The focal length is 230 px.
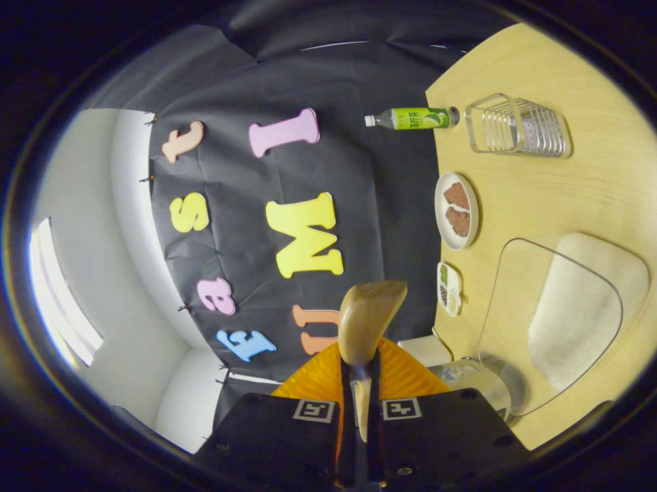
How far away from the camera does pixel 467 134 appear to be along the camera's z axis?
393 millimetres

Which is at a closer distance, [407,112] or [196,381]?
[407,112]

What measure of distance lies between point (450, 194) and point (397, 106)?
41.8 centimetres

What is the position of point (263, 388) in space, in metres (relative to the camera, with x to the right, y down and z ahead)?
(-0.409, 0.922, 0.975)

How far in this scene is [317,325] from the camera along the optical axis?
910mm

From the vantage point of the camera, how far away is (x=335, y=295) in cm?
86.9

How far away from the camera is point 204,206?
2.822ft

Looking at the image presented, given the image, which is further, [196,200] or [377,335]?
[196,200]

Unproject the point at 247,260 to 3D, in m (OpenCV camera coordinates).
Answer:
(-0.350, 0.069, 0.898)

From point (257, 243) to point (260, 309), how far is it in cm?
34.4

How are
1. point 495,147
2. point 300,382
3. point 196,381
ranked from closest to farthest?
point 300,382
point 495,147
point 196,381

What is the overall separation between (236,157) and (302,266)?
1.924ft

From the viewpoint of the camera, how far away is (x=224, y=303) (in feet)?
3.17

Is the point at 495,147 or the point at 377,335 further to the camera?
the point at 495,147

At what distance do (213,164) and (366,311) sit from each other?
976 mm

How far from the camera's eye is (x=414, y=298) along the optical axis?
0.80 m

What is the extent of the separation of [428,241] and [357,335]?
752mm

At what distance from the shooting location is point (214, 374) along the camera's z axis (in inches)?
47.76

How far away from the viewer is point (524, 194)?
0.26 meters

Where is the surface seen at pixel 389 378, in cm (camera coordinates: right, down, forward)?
(2.6, 7.1, 8.3)

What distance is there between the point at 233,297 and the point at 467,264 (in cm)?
97.3

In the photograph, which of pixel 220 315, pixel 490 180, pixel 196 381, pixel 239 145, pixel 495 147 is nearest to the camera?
pixel 495 147

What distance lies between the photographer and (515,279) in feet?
1.02
